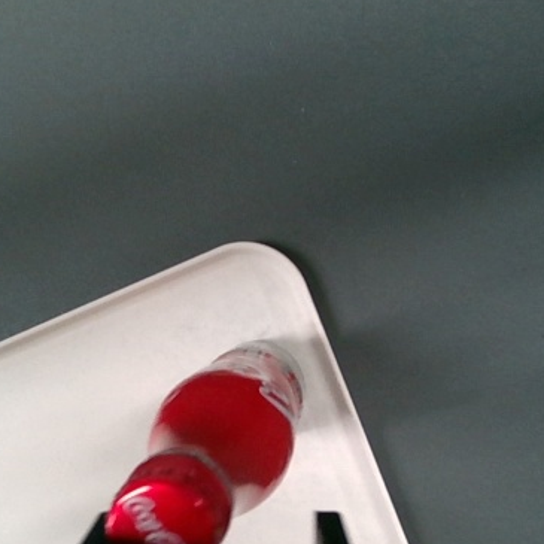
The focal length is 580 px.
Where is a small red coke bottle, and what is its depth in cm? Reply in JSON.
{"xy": [222, 428], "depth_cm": 17.7}
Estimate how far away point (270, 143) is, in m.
0.295
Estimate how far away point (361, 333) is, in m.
0.300
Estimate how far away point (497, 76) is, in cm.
27.9
